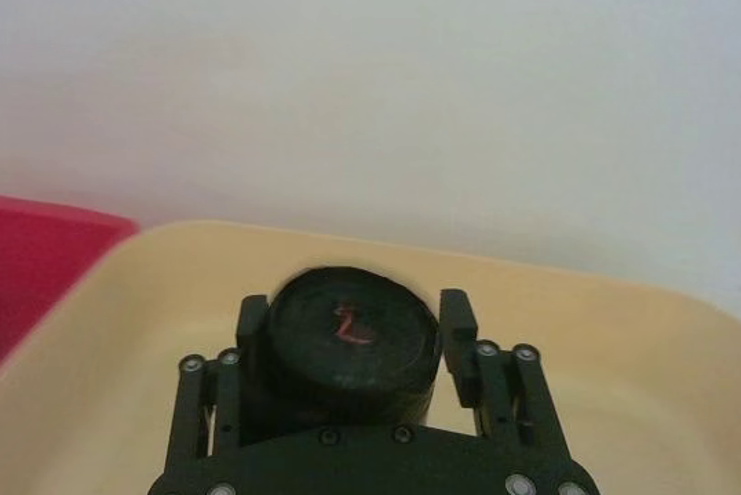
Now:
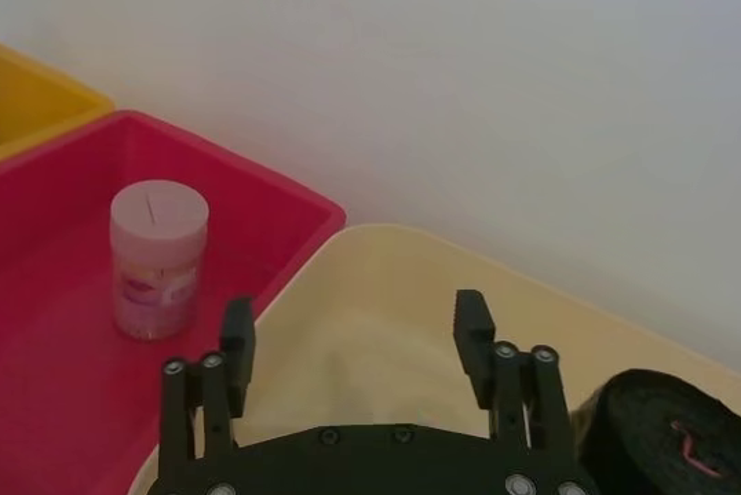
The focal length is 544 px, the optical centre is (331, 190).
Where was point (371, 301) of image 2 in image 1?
[191, 308]
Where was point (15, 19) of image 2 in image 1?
out of view
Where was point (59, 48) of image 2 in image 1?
out of view
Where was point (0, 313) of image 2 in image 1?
out of view
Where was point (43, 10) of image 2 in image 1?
out of view
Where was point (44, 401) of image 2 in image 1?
out of view
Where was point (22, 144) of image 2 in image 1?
out of view
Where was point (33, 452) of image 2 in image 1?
out of view
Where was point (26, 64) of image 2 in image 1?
out of view
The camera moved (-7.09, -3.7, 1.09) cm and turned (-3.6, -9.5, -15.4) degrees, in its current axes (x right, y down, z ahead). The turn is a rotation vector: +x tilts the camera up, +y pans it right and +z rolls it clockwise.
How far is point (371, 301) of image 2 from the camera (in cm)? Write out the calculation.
Match in image 1: (191, 308)
Lens distortion: small
Corrected for the turn = (191, 308) rotated by (3.6, 9.5, 15.4) degrees = (263, 242)
Parallax in x = 263 - 371 = -108 px
Pixels from centre = 263 - 331 = -68 px
Depth = (focal length × move right - pixels from centre × move ahead) / parallax = (544 × (-7.09) - (-68) × 1.09) / (-108) = (-3856.96 - (-74.12)) / (-108) = -3782.84 / (-108) = 35.0 cm
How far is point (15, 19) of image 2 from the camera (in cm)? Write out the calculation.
Match in image 1: out of view, so can't triangulate
Depth by eye ≈ 46.1 cm
